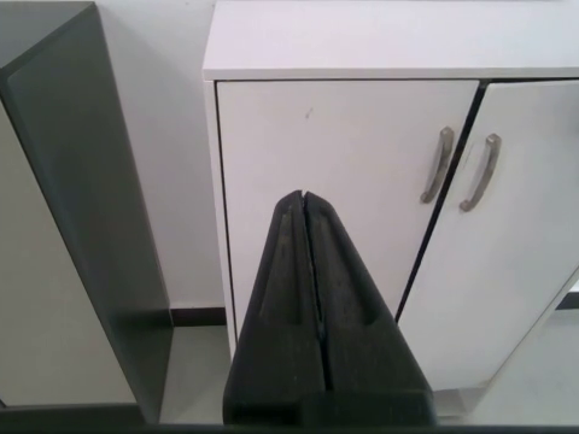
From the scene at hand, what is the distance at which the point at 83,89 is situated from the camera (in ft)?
1.469

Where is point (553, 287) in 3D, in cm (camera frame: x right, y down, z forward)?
(34.1, 9.2, 53.2)

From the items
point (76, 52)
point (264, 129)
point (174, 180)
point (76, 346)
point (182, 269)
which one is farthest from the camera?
point (182, 269)

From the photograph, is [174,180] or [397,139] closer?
[397,139]

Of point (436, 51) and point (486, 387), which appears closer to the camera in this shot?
point (436, 51)

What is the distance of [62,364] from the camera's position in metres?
0.569

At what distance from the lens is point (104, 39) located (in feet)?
1.701

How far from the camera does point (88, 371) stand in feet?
1.923

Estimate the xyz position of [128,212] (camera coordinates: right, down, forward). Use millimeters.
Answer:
(-247, -6, 606)

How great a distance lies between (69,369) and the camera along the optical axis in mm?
578

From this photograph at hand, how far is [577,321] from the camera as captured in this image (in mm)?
961

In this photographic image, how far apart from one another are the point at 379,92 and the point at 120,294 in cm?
44.2

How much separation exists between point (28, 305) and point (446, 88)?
1.697 ft

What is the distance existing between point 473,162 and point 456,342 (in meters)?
0.337

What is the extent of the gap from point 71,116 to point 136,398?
0.477 m

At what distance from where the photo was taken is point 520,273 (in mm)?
508

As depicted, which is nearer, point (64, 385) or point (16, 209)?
point (16, 209)

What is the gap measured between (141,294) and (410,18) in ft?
1.864

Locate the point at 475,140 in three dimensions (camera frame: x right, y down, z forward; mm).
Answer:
(170, -70, 374)

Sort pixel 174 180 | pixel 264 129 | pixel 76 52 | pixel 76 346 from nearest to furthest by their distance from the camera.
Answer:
pixel 264 129, pixel 76 52, pixel 76 346, pixel 174 180

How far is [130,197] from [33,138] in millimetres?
287

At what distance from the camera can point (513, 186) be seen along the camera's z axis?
0.415 m

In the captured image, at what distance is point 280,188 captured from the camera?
1.269 ft
